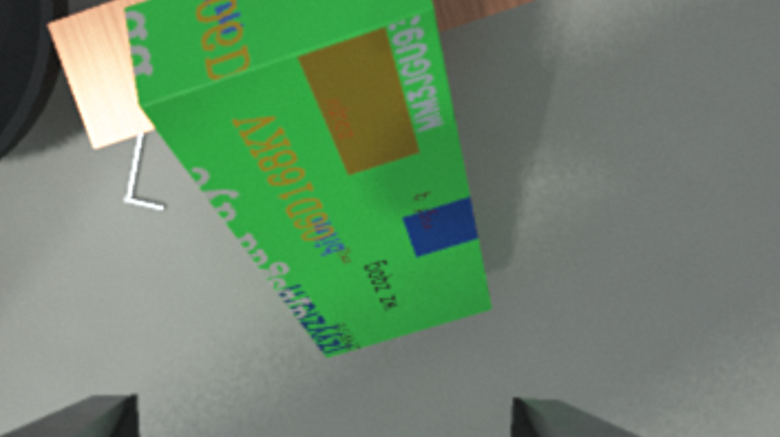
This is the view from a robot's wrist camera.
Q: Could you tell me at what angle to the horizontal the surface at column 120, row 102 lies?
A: 0°
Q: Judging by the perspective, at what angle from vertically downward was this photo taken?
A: 11°
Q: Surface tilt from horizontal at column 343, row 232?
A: 51°
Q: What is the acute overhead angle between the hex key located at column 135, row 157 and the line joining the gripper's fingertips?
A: 77°
